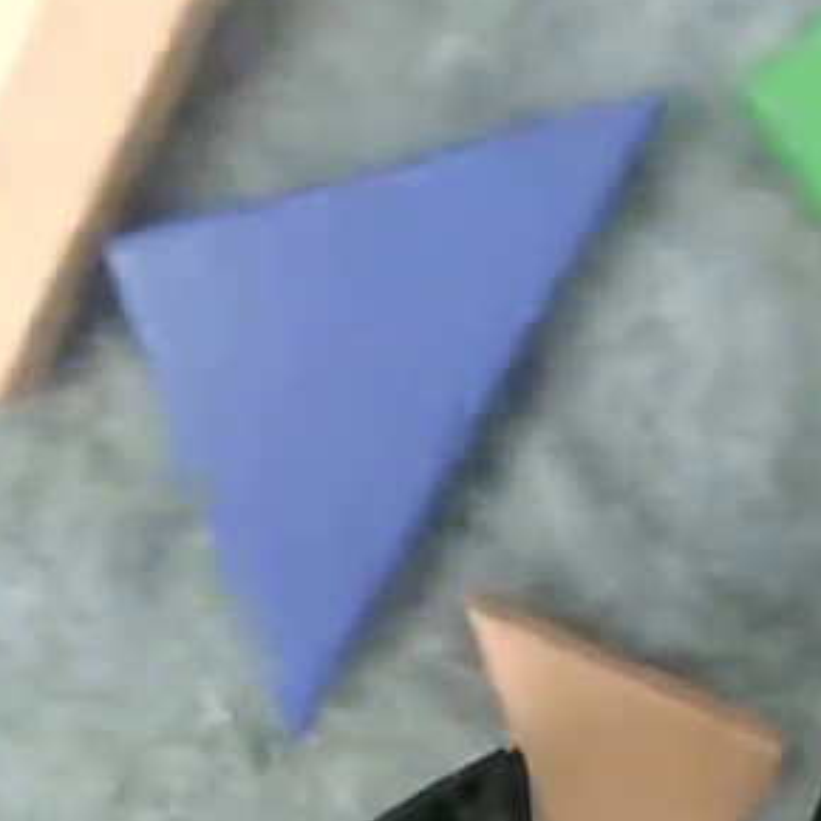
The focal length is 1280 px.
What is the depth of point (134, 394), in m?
0.122
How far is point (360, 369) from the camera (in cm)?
11.9
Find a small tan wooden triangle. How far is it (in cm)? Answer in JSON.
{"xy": [646, 765], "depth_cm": 13.2}
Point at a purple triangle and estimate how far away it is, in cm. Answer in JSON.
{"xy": [332, 332], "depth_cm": 11.8}
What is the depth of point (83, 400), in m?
0.122
